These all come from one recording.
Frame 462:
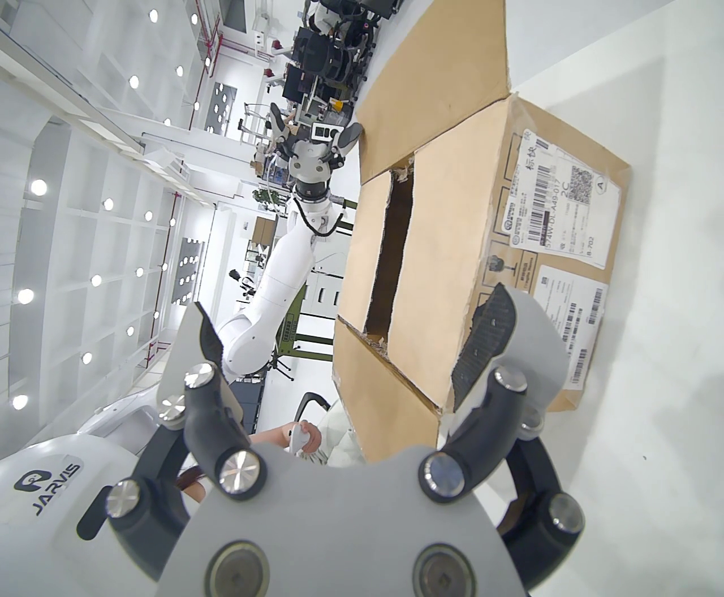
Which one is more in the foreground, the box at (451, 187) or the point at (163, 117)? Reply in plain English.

Of the box at (451, 187) and the point at (163, 117), the camera is closer to the box at (451, 187).

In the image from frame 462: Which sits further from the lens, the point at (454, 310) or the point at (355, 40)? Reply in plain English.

As for the point at (355, 40) and the point at (454, 310), the farther away is the point at (355, 40).

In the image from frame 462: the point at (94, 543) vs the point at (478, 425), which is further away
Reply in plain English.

As for the point at (94, 543) and the point at (478, 425), the farther away is the point at (94, 543).

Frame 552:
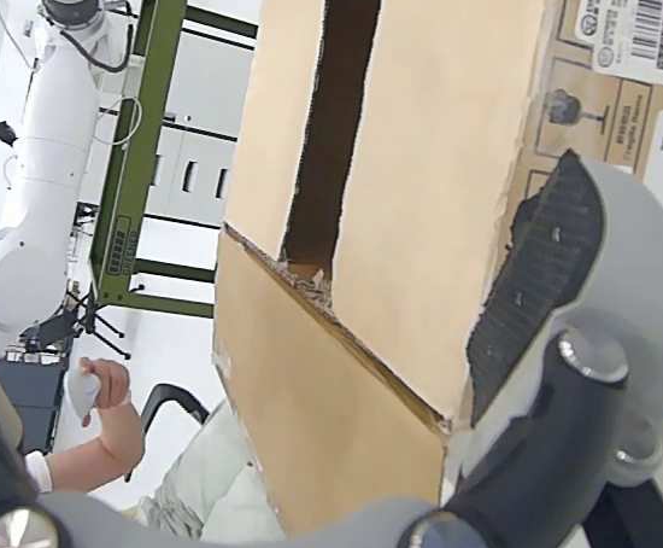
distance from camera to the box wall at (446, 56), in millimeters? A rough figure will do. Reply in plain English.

As far as I can tell, the box wall at (446, 56) is 227mm from the camera.

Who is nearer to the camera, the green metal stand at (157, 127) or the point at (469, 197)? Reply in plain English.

Comparing how far the green metal stand at (157, 127) and the point at (469, 197) are from the camera, the nearer is the point at (469, 197).

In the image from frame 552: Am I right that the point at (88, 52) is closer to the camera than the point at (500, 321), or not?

Nope

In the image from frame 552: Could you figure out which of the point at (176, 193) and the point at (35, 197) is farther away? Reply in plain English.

When the point at (176, 193) and the point at (35, 197) are compared by camera distance, the farther is the point at (176, 193).

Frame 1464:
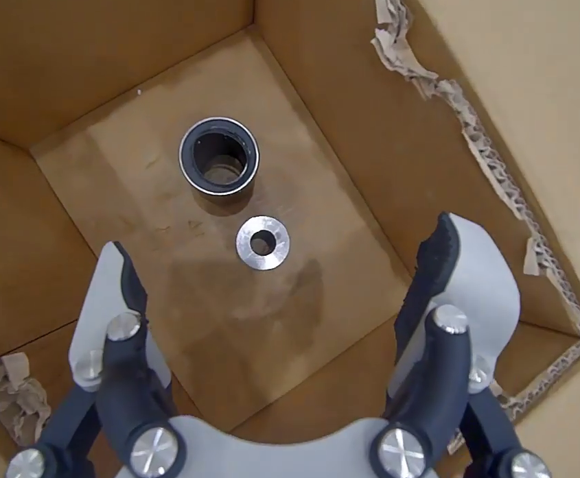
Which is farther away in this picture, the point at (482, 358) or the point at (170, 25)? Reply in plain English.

Of the point at (482, 358) and the point at (170, 25), the camera is farther from the point at (170, 25).

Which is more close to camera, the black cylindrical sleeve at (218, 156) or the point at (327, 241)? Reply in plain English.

The black cylindrical sleeve at (218, 156) and the point at (327, 241) differ in depth, and the closer of them is the black cylindrical sleeve at (218, 156).

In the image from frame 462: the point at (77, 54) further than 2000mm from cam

Yep

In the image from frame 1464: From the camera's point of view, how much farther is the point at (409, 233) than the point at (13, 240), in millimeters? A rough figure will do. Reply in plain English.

Measured from the camera, the point at (409, 233) sits behind the point at (13, 240) by 79mm.

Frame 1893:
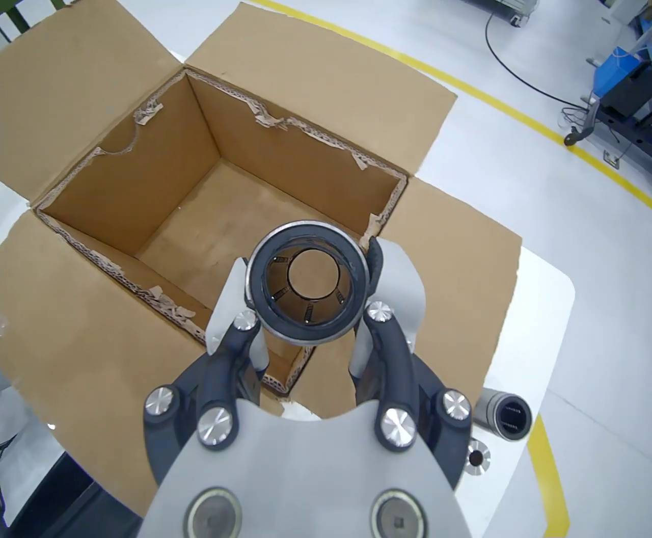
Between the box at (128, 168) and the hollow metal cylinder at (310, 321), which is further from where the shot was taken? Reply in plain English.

Checking the hollow metal cylinder at (310, 321) against the box at (128, 168), the farther from the camera turns out to be the box.

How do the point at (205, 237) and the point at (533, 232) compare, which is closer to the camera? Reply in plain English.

Of the point at (205, 237) and the point at (533, 232), the camera is closer to the point at (205, 237).

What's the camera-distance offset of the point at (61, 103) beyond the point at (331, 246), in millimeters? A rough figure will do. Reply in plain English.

The difference in camera distance, the point at (61, 103) minus the point at (331, 246), is 117mm.

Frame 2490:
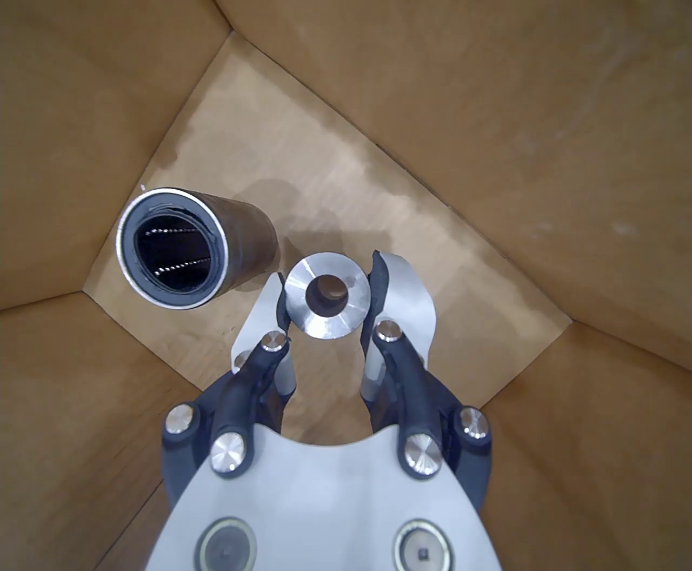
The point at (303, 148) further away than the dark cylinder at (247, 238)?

Yep

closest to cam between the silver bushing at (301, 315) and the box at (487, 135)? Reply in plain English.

Of the silver bushing at (301, 315) and the box at (487, 135), the one in front from the camera's view is the box.

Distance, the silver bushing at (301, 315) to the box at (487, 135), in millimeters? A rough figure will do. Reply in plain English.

The 3D distance between the silver bushing at (301, 315) and the box at (487, 135) comes to 95mm.

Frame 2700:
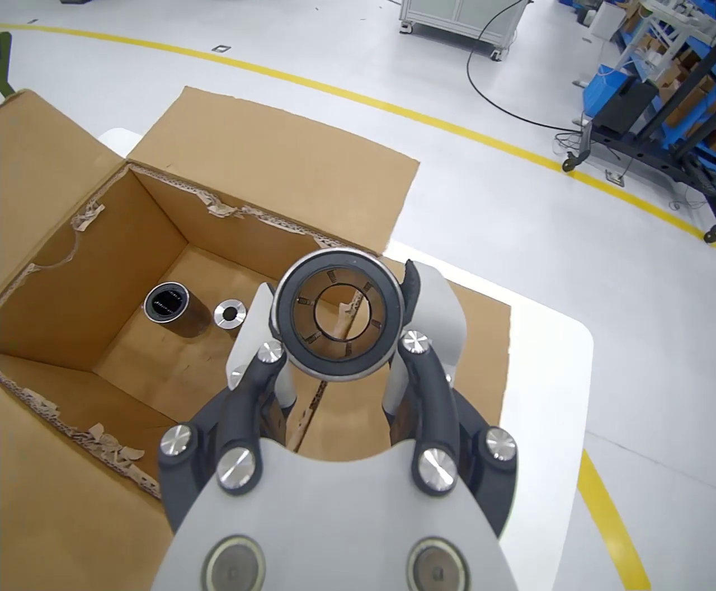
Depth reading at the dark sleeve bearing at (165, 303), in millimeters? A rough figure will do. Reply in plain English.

In camera coordinates, the dark sleeve bearing at (165, 303) has a depth of 320mm.

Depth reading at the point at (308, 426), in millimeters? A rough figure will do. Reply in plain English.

The distance between the lens and the point at (308, 426) is 189mm.

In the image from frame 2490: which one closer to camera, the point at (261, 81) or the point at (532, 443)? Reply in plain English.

Measured from the camera, the closer of the point at (261, 81) and the point at (532, 443) is the point at (532, 443).

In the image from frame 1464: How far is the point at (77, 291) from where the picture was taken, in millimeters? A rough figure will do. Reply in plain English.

As far as I can tell, the point at (77, 291) is 208mm from the camera.

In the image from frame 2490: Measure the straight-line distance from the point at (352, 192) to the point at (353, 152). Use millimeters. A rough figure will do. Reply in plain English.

The estimated distance from the point at (353, 152) to the point at (352, 192) is 24mm.

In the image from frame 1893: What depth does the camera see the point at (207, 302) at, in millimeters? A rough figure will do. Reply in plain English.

In camera coordinates, the point at (207, 302) has a depth of 342mm.

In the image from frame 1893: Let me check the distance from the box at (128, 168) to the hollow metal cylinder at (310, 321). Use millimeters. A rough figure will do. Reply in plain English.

The box at (128, 168) and the hollow metal cylinder at (310, 321) are 318mm apart.

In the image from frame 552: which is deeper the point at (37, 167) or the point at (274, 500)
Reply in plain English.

Comparing the point at (274, 500) and the point at (37, 167), the more distant object is the point at (37, 167).

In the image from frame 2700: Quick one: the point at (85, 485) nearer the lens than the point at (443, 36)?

Yep

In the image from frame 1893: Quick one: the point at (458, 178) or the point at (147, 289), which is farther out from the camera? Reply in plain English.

Given the point at (147, 289) and the point at (458, 178), the farther one from the lens is the point at (458, 178).

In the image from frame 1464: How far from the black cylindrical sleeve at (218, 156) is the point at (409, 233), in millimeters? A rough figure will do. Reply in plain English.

From the point at (409, 233) to the black cylindrical sleeve at (218, 156) it is 157mm.

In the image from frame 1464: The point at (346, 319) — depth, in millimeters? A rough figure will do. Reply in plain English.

The distance between the lens and the point at (346, 319) is 287mm.

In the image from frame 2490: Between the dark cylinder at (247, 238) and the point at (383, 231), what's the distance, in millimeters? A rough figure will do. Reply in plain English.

The actual distance between the dark cylinder at (247, 238) and the point at (383, 231) is close to 83mm.

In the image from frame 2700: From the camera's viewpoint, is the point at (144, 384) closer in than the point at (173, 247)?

Yep

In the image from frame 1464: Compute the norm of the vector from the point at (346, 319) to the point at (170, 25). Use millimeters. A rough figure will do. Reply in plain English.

distance from the point at (346, 319) to the point at (170, 25) is roughly 264mm

